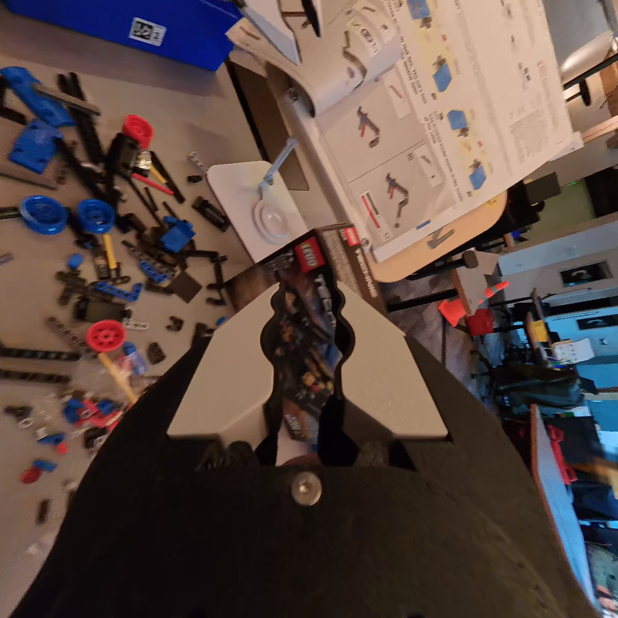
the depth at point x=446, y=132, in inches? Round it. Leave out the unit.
13
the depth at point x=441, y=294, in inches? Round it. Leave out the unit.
74
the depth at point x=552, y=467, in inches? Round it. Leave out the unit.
76
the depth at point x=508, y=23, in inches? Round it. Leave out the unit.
14
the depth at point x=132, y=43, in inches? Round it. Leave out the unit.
14
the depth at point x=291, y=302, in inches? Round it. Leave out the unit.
12
